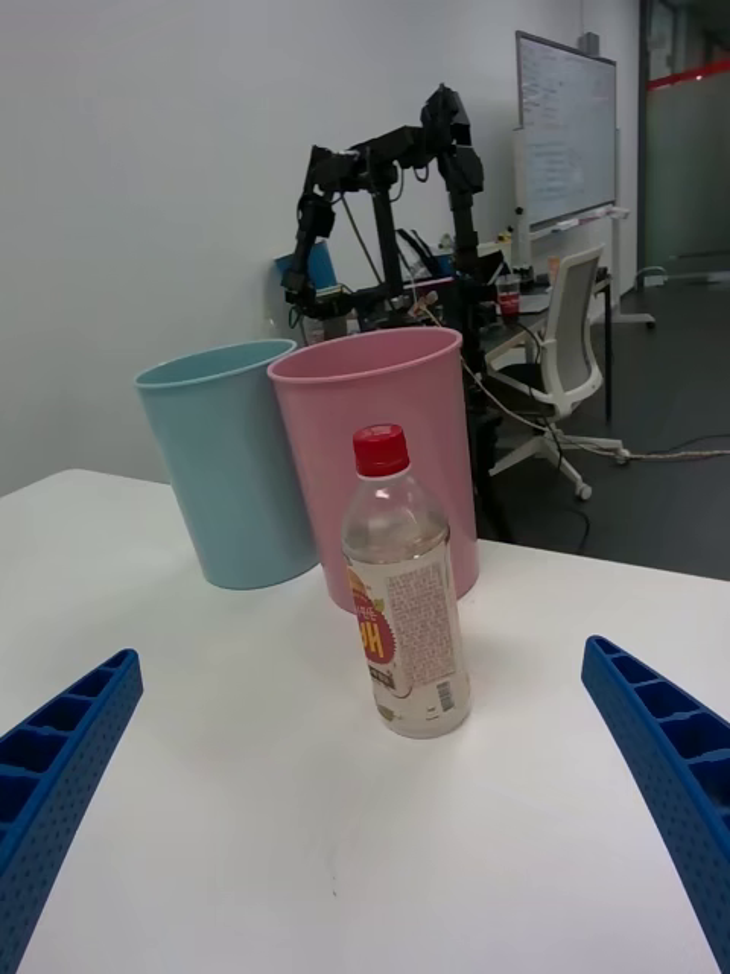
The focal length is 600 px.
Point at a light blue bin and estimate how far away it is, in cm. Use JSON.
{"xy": [224, 464], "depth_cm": 55.0}
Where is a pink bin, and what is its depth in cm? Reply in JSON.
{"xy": [327, 457], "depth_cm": 46.4}
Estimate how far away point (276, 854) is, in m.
0.340
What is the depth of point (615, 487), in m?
2.392
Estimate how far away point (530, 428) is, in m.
2.826
